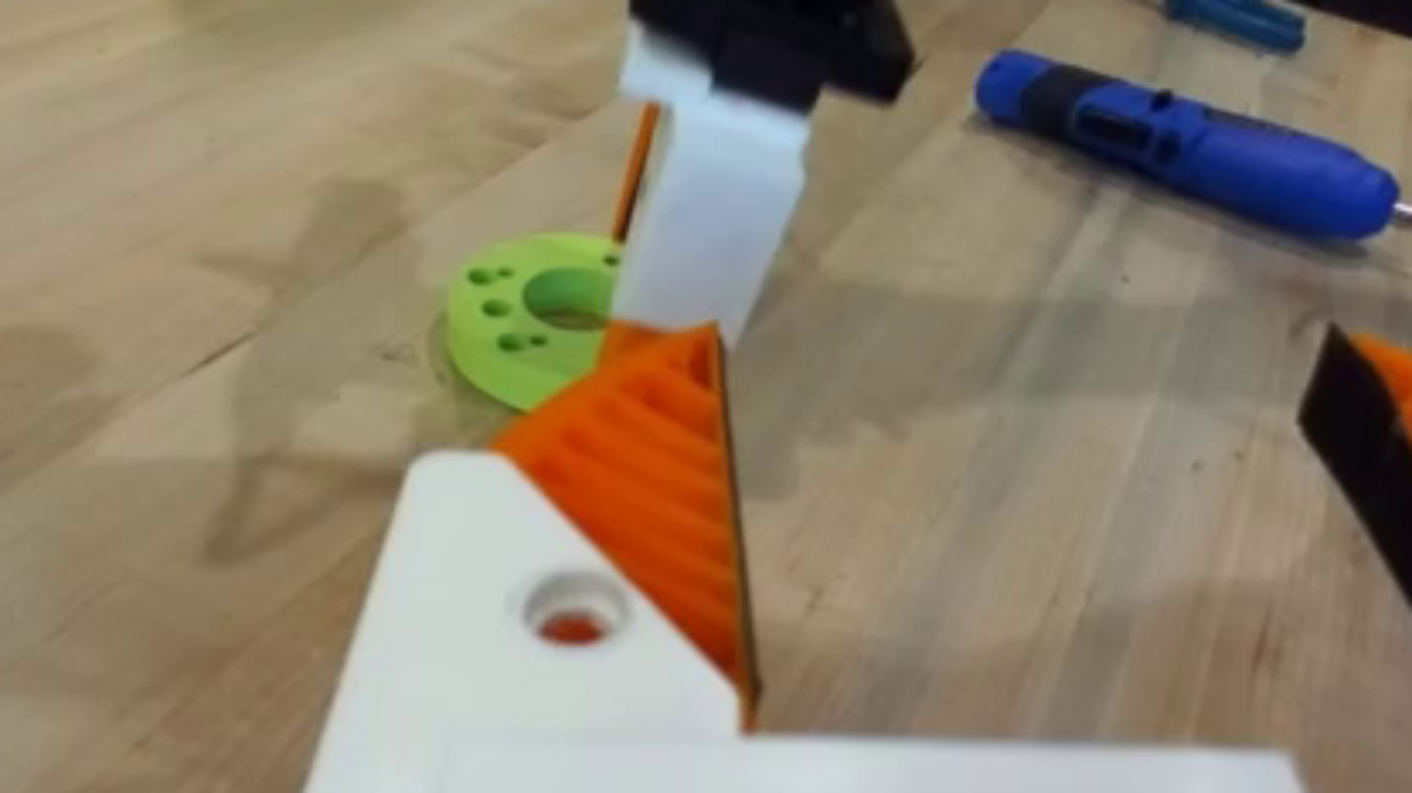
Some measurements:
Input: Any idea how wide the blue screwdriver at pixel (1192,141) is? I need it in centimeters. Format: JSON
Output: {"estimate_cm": 4}
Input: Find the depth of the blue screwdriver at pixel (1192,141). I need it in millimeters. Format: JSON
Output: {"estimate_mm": 611}
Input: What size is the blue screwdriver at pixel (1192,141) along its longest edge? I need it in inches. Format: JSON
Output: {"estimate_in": 8}
